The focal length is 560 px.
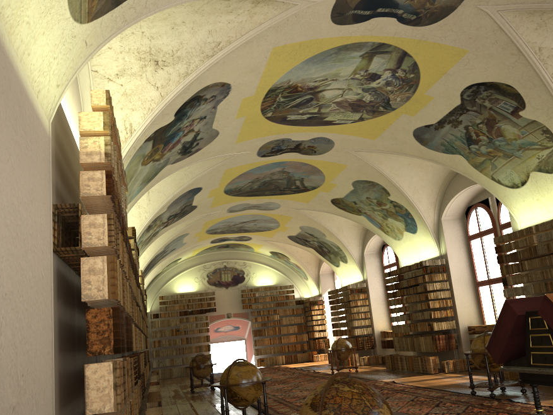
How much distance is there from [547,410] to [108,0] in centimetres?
972

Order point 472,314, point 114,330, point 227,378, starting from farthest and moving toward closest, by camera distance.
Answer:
point 472,314
point 227,378
point 114,330

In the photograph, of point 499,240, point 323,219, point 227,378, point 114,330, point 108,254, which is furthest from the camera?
point 323,219

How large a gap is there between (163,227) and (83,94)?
11860 mm

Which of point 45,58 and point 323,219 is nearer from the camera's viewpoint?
point 45,58

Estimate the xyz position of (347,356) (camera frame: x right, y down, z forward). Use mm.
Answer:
(2937, 6132, 22903)

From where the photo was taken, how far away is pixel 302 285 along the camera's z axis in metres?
36.7

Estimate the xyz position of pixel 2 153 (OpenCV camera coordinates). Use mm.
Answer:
(-1843, -360, 3774)

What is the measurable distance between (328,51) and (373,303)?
58.0ft

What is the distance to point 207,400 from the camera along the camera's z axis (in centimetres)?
1806

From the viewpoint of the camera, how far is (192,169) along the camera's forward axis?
1691cm

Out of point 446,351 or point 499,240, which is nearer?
point 499,240

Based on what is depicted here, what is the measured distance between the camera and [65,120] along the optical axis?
7586mm

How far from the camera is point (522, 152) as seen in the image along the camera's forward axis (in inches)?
553

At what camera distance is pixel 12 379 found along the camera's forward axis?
374 centimetres

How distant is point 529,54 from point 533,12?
3.84ft

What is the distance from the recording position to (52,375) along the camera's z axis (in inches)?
202

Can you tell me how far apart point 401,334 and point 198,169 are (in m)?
12.7

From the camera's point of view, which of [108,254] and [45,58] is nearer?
[45,58]

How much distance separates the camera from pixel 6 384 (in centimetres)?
358

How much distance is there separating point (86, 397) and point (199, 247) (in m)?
27.2

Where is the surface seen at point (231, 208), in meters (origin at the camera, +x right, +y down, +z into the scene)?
(-1.98, 0.06, 24.59)

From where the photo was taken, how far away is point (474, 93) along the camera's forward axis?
13.1m
